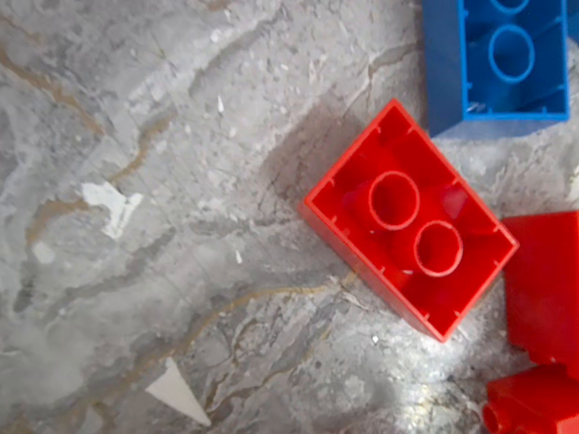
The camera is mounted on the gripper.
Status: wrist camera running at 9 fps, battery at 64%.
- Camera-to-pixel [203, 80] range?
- 116mm
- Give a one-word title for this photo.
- Bricks
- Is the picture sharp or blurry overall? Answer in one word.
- Blurry
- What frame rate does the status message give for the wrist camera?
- The wrist camera is running at 9 fps.
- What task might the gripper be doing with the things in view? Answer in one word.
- Picking
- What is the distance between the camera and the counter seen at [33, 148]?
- 111mm
